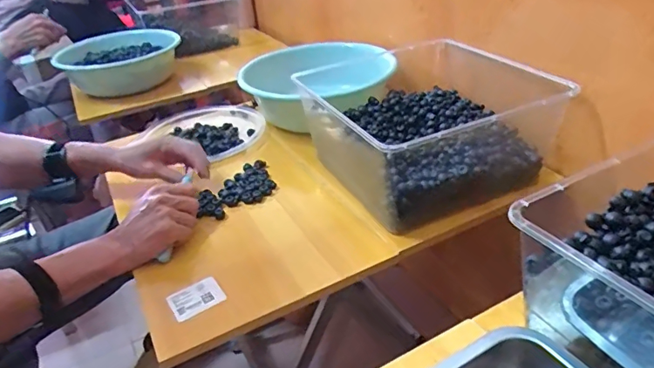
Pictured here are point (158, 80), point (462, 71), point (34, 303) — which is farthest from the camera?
point (158, 80)

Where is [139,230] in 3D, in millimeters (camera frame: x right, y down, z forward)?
(-241, 60, 627)

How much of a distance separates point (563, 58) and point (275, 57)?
555 millimetres

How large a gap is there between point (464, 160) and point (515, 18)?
0.26 m

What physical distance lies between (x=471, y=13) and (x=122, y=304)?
3.336 feet

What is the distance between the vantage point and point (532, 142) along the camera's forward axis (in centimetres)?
72.1

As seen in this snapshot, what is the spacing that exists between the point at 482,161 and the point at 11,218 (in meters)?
1.05

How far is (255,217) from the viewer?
2.367ft

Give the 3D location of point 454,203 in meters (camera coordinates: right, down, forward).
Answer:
(0.170, 0.026, 0.649)

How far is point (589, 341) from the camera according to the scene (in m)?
0.40

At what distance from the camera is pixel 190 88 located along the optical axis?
48.09 inches

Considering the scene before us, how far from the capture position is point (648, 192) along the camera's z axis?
48.6 centimetres

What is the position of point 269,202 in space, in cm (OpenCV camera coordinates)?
(-8.7, 2.8, 73.9)

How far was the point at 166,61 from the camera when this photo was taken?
1315mm

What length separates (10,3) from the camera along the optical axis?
2.01 m

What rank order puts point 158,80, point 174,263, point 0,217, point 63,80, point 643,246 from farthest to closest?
point 63,80
point 158,80
point 0,217
point 174,263
point 643,246

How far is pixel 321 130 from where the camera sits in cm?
83.0

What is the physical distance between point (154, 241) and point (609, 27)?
618 mm

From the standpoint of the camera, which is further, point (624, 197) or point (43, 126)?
point (43, 126)

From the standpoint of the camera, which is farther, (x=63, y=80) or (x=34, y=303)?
(x=63, y=80)

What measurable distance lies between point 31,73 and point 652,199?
1628 mm

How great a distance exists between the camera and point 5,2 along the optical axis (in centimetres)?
197.7

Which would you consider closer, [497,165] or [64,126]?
[497,165]
